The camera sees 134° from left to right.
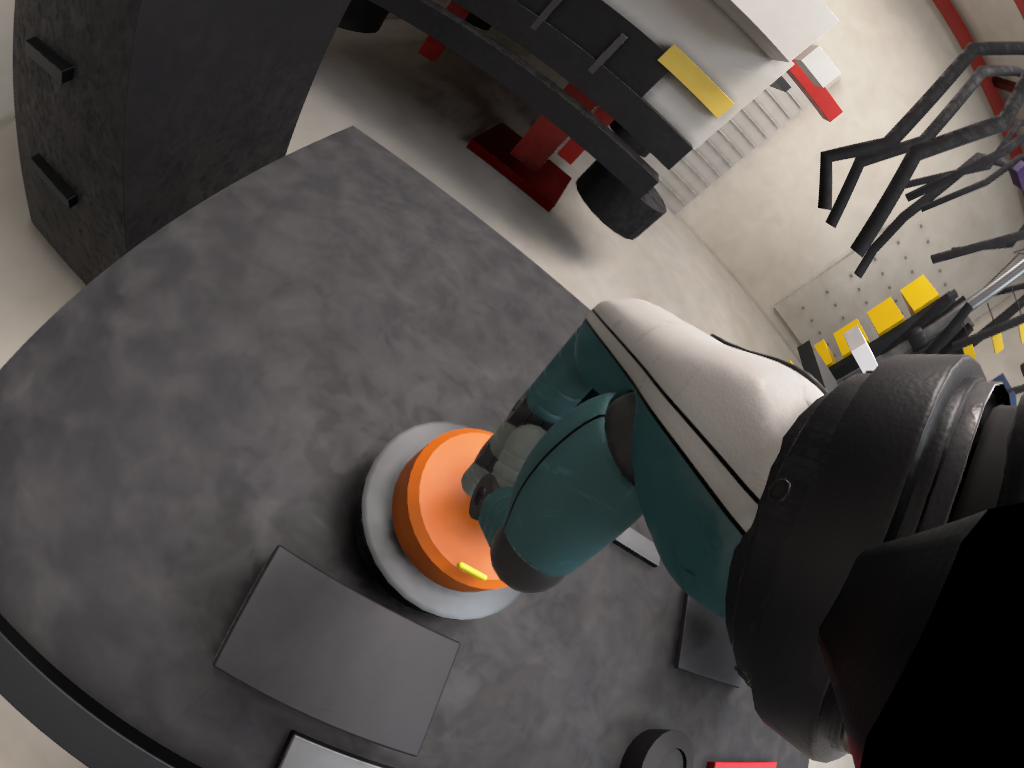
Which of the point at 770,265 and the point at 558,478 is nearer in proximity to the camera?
the point at 558,478

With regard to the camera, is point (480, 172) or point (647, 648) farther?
point (480, 172)

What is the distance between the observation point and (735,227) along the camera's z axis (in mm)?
4450

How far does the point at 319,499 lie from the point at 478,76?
4.21 meters

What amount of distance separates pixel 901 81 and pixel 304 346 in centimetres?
573.5

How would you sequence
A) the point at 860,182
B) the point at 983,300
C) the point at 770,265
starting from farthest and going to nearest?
the point at 770,265 → the point at 860,182 → the point at 983,300

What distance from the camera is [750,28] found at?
1055 millimetres

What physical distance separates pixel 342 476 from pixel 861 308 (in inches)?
248.48

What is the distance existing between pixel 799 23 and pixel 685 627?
1768 millimetres

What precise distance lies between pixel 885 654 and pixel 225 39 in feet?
3.28

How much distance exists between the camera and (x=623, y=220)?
6.969ft

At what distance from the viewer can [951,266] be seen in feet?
11.26

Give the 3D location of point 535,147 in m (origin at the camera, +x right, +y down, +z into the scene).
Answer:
(0.152, -1.528, 2.544)

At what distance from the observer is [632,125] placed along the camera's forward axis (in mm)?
1545

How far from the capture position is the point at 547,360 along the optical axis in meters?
0.56

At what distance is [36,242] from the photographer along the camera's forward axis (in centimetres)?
75.6

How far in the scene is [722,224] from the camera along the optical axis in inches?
176.56

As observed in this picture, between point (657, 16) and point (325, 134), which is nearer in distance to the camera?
point (657, 16)

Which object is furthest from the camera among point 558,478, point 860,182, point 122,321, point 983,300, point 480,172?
point 860,182

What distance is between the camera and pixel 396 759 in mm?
238

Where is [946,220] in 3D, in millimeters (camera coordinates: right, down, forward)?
(5244, -1973, 3134)

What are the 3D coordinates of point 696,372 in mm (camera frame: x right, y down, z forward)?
(33, -2, 74)

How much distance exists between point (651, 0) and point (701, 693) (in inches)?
82.04
